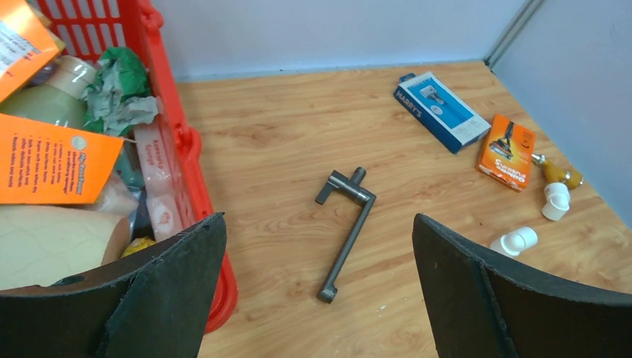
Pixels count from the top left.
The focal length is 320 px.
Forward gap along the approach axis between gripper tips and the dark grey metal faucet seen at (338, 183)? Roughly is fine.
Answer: 25cm
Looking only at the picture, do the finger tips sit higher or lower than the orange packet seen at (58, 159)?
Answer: Lower
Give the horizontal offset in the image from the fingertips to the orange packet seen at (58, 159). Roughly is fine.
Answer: Left: 22cm
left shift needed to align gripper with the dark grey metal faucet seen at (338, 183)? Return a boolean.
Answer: False
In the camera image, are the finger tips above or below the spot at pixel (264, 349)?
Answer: Above
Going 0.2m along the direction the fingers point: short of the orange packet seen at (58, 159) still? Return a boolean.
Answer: False
